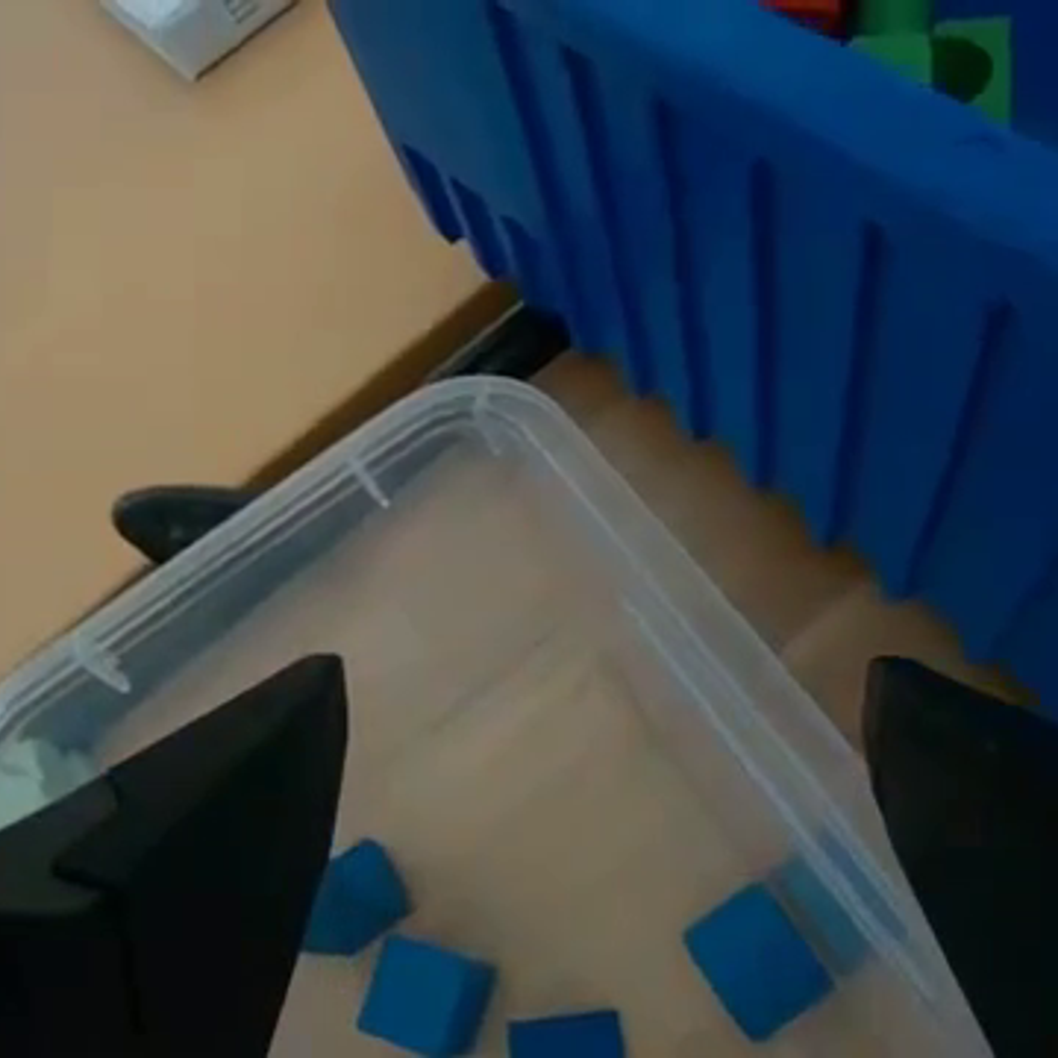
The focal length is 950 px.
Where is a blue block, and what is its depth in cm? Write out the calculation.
Position in the image: (762, 968)
Edges: (716, 992), (796, 933)
Apparent size = sqrt((796 - 716)**2 + (992 - 933)**2) = 99 px
True size ~ 3.1 cm
Distance = focal length * true size / apparent size = 950 * 3.1 / 99 = 29.7 cm
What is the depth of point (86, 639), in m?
0.246
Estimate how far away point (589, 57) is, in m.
0.213
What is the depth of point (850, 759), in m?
0.183
